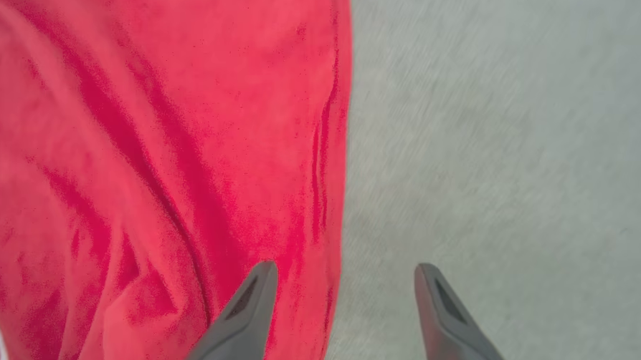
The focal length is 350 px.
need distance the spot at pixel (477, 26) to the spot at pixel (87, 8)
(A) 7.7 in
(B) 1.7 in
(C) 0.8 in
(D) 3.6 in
(A)
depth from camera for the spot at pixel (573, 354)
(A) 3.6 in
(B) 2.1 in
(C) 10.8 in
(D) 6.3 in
(D)
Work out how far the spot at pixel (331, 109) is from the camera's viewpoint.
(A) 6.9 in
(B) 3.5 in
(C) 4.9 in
(A)
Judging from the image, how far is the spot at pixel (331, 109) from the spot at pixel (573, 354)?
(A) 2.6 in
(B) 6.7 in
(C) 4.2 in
(B)
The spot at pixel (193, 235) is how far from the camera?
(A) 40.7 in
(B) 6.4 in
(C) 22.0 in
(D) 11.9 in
(B)
